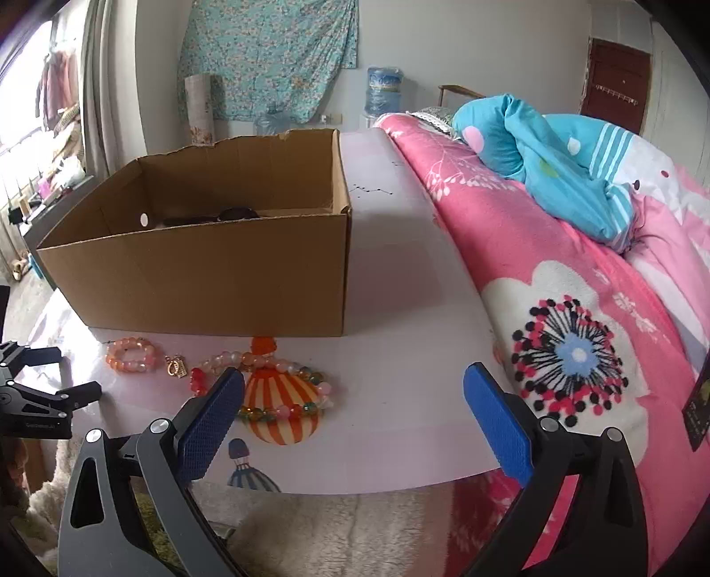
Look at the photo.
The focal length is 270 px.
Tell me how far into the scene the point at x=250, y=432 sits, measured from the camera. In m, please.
0.159 meters
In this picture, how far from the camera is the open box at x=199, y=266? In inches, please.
6.4 inches
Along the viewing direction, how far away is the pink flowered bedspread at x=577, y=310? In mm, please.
198 millimeters
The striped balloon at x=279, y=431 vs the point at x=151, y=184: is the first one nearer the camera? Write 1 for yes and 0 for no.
1
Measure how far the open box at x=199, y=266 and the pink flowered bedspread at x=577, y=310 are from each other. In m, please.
0.325 meters
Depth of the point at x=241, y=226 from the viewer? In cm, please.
14.8 centimeters
